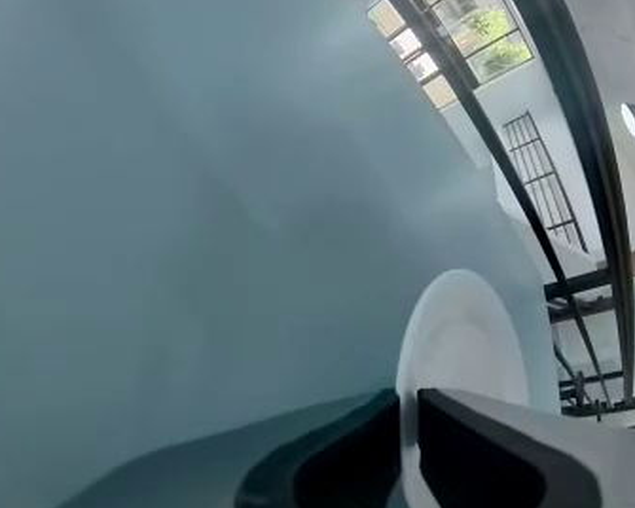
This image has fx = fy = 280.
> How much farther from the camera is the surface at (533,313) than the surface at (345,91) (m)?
0.218 metres.
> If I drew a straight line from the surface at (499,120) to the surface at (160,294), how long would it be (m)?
8.591 metres.
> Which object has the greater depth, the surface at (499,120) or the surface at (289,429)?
The surface at (499,120).
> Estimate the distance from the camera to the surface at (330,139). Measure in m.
0.192 metres.
